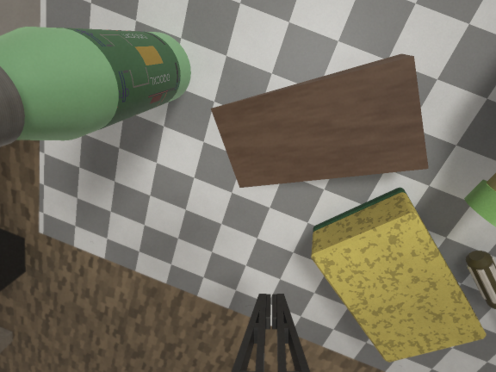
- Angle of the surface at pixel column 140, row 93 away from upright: 0°
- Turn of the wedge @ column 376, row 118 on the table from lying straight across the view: 19°
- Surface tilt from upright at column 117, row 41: 0°
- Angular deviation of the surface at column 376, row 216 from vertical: 0°
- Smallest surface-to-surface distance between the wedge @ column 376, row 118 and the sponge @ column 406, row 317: 2.2 centimeters
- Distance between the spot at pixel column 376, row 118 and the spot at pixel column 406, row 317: 13.0 centimeters
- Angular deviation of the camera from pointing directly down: 30°
